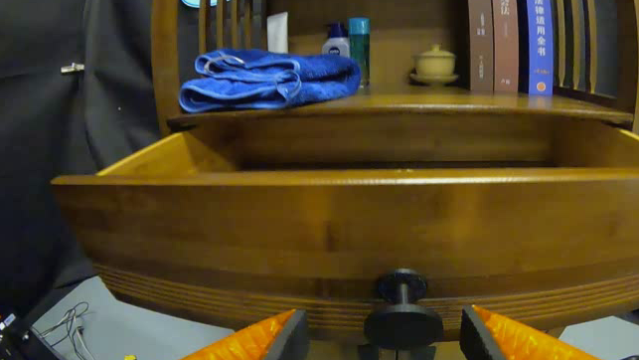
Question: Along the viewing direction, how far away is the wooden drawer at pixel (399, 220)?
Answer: 15.4 cm

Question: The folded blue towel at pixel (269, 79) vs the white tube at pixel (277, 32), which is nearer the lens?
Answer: the folded blue towel

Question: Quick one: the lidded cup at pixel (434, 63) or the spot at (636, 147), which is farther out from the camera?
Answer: the lidded cup at pixel (434, 63)

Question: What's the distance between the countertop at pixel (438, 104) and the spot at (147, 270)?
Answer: 29.8 cm

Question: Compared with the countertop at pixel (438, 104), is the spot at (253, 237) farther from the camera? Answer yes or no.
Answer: no

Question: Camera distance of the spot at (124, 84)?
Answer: 105.4 cm

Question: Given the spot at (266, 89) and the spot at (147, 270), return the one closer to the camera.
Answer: the spot at (147, 270)

